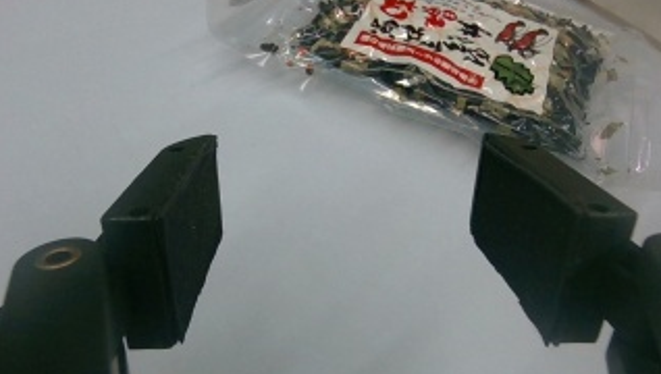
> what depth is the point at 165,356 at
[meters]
The depth is 0.162 meters.
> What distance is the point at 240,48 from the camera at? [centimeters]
The depth is 24.9 centimeters.
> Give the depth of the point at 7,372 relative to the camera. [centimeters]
The depth is 5.0 centimeters.
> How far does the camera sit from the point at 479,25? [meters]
Maybe 0.292 meters.
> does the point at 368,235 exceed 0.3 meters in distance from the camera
Nope
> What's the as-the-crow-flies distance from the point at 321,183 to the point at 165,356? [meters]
About 0.103 meters apart.
